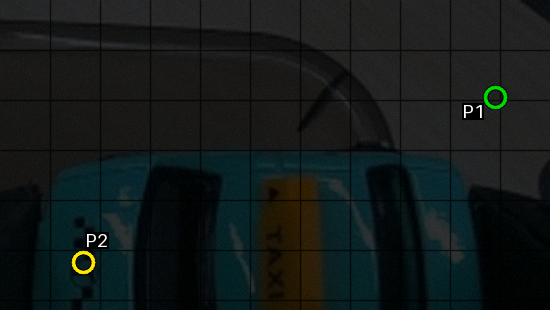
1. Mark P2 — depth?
7.9 cm
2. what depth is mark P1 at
36.4 cm
